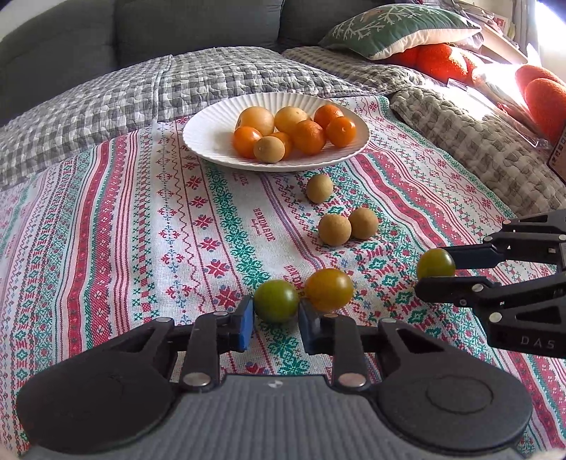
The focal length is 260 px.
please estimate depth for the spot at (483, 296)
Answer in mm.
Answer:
107 millimetres
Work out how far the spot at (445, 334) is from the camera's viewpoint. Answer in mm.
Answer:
146 millimetres
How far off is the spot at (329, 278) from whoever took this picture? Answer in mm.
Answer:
162 millimetres
